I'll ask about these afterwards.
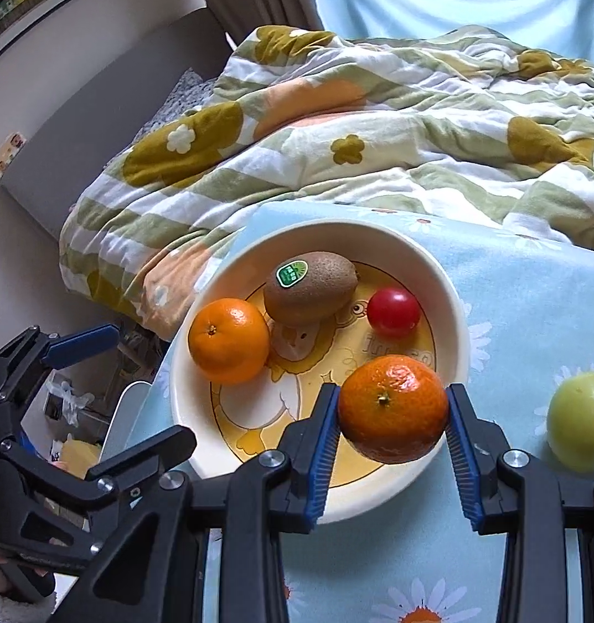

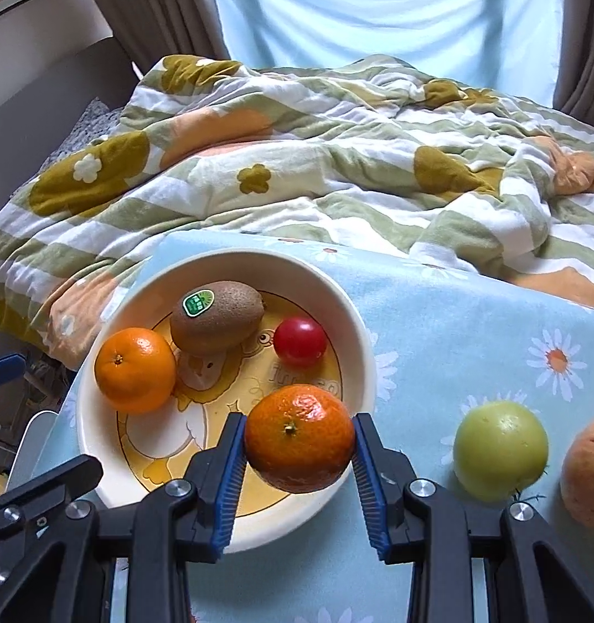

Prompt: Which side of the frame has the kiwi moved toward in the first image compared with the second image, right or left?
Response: right

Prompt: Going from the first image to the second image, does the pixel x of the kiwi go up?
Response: no

